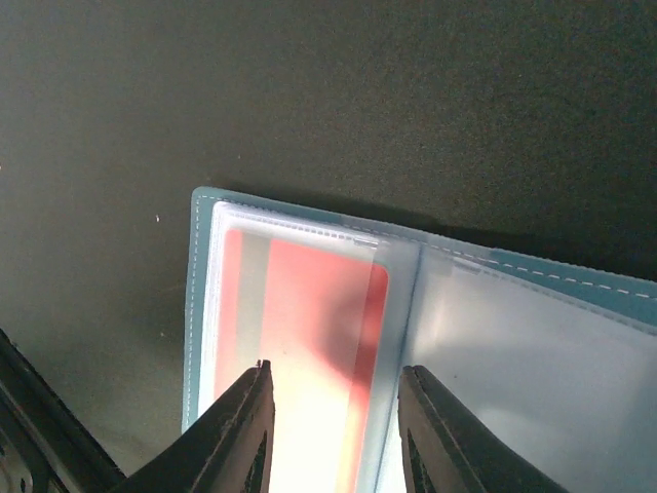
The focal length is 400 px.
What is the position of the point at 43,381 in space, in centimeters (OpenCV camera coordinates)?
(-17.4, 8.3, 24.6)

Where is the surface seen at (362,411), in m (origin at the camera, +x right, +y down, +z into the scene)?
(0.010, 0.043, 0.106)

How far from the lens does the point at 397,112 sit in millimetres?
105

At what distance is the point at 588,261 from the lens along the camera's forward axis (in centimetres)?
8.6

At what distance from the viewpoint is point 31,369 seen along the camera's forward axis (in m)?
0.253

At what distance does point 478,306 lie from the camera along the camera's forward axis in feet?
0.286

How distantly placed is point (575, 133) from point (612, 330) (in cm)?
4.1

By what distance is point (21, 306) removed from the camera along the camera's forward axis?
0.816 feet

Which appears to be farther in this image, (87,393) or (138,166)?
(87,393)

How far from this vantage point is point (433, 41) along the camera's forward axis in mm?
98

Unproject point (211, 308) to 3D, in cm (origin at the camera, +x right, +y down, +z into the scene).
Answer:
(-3.8, 2.1, 13.6)

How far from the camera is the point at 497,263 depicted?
8.9 centimetres

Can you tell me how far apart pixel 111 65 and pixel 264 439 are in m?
0.165

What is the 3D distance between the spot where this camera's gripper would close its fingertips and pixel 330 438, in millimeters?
27

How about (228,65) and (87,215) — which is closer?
(228,65)

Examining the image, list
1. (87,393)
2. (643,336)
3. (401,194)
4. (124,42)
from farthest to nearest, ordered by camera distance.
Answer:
(87,393) → (124,42) → (401,194) → (643,336)

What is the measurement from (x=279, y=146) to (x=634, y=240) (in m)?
0.095

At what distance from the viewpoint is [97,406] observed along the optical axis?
0.210 metres

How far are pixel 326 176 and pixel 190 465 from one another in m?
0.084

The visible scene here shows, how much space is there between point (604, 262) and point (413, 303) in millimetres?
42

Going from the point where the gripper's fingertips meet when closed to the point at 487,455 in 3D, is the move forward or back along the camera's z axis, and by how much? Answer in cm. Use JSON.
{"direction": "back", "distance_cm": 3.8}

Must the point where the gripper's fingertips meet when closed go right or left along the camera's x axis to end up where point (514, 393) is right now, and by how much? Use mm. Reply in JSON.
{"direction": "right", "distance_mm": 37}

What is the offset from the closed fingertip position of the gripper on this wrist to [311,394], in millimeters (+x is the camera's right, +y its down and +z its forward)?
(-6, 9, 19)

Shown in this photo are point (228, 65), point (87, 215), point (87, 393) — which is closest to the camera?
point (228, 65)

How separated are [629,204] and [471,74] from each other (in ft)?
0.145

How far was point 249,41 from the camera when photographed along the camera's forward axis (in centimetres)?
12.9

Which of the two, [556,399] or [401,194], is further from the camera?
[401,194]
